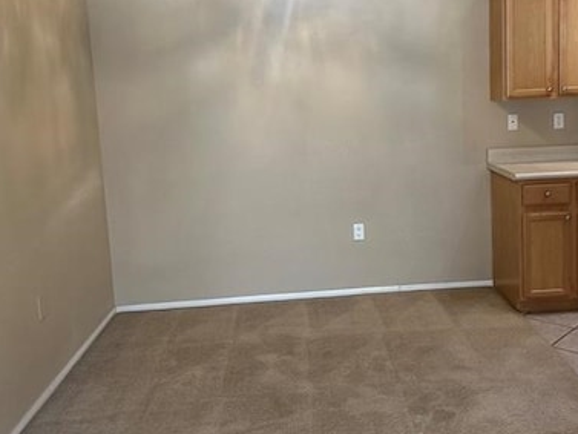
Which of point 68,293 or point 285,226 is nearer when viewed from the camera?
point 68,293

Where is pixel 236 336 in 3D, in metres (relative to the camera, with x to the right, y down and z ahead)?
(-0.31, 0.73, 4.03)

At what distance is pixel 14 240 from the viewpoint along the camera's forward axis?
10.2ft

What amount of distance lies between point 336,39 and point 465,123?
109 cm

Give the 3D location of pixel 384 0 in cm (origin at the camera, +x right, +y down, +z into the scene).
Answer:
(65, -150, 422)

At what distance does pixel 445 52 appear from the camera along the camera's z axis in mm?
4288

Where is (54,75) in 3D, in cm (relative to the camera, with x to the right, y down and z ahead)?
(-130, -80, 366)

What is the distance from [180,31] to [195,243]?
147 centimetres

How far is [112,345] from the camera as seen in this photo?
13.3ft

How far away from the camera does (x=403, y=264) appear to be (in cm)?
460

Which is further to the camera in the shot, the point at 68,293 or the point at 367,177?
the point at 367,177

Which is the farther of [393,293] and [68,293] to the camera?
[393,293]

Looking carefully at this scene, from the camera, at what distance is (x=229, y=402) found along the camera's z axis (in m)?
3.21

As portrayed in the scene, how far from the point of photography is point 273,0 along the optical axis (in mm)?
4244

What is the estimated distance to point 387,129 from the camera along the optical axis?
442 centimetres

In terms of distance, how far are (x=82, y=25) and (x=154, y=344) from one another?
2.09 meters

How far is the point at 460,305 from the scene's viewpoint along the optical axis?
4240mm

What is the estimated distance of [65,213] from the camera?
3.76 meters

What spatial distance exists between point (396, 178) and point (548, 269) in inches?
47.6

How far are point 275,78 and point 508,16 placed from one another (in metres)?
1.63

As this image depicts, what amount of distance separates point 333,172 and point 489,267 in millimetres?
1360
